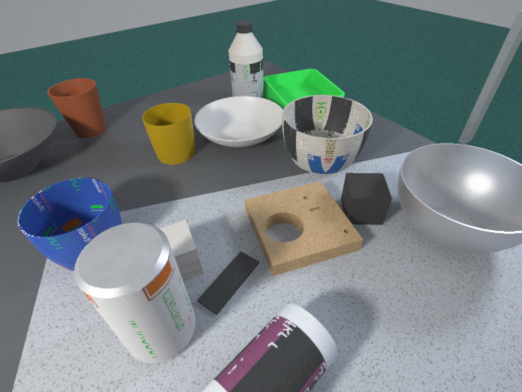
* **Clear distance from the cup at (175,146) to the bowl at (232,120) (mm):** 6 mm
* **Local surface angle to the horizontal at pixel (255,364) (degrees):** 13°
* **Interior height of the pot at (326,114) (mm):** 67 mm
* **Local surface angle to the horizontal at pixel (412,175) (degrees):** 66°
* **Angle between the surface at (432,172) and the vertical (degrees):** 28°
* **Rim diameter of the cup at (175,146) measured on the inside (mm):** 70 mm
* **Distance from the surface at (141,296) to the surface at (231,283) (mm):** 137 mm
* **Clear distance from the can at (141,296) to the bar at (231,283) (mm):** 8 mm
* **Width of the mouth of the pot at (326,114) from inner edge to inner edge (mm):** 125 mm
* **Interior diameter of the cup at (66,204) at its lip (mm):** 90 mm
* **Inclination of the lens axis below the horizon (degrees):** 43°
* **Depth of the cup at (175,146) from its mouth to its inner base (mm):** 67 mm
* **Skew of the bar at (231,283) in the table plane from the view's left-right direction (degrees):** 56°
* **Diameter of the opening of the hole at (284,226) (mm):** 47 mm
